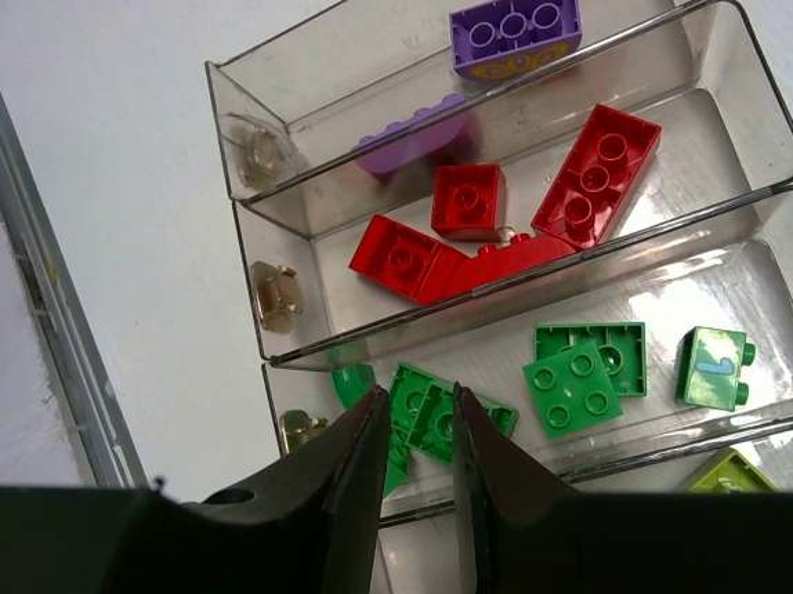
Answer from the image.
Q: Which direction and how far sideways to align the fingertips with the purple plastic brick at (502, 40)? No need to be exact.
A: Right: 4 centimeters
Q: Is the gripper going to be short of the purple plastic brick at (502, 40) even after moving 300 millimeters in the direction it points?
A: No
